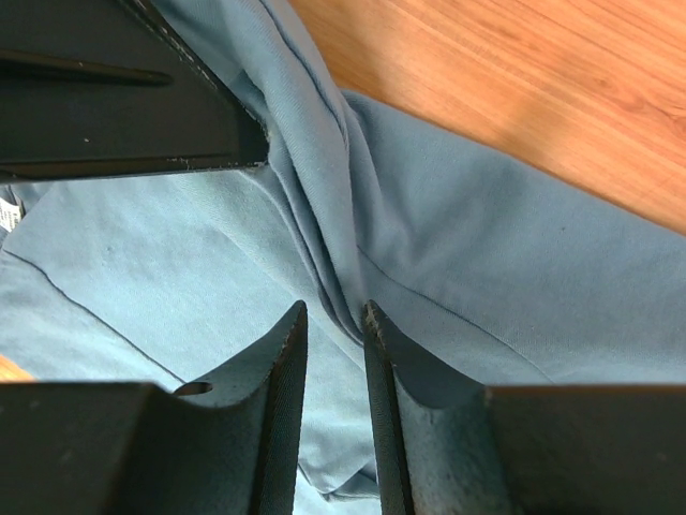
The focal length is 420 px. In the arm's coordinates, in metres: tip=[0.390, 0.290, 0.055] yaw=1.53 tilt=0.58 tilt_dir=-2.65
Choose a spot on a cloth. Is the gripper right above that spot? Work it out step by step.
Cloth: at (527, 281)
Spot straight below the gripper: (340, 304)
Gap right in the picture ≈ 0.065 m
Gap up in the picture ≈ 0.011 m
Picture right, in the arm's axes = (cos(yaw), sin(yaw)) = (cos(1.53), sin(1.53)) = (0.041, 0.999)
Picture up, in the arm's axes = (-sin(yaw), cos(yaw)) = (-0.999, 0.041)
Move = gap right × picture right + gap up × picture up = 0.065 × (0.041, 0.999) + 0.011 × (-0.999, 0.041) = (-0.008, 0.065) m
New position = tip + move = (0.390, 0.290) + (-0.008, 0.065) = (0.382, 0.355) m
Distance to move = √((-0.008)² + 0.065²) = 0.065 m
Lined up (within 0.02 m)? 0.065 ≥ 0.02, so no
